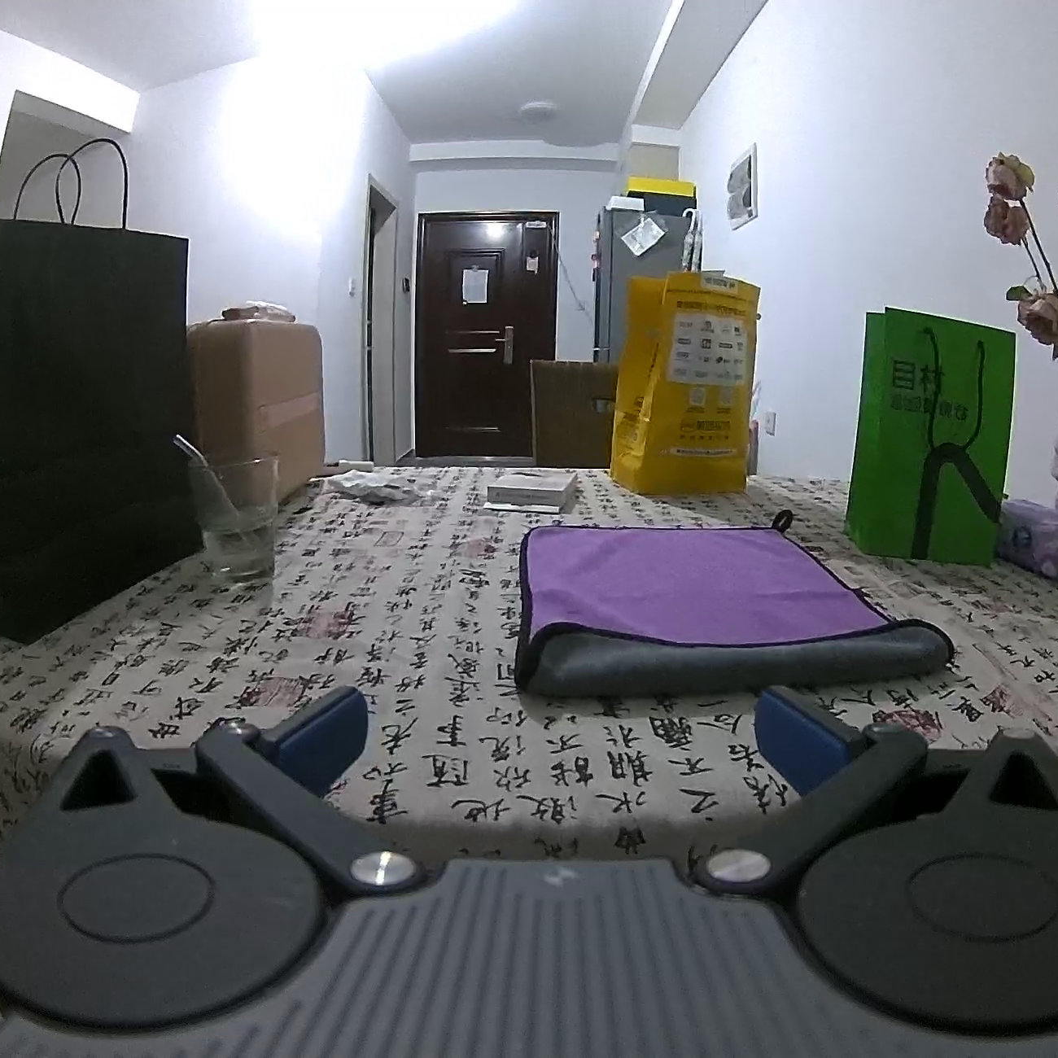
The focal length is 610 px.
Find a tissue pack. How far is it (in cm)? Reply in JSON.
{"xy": [1047, 538], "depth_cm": 52.8}
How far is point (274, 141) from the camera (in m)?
2.40
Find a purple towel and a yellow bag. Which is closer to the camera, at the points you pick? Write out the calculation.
Purple towel: at (689, 587), depth ≈ 49.5 cm
Yellow bag: at (685, 391), depth ≈ 77.5 cm
Depths: 49.5 < 77.5
Closer to the camera: purple towel
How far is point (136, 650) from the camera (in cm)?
34.7
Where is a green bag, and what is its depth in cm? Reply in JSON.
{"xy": [929, 444], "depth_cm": 56.0}
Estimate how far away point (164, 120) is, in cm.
225.8
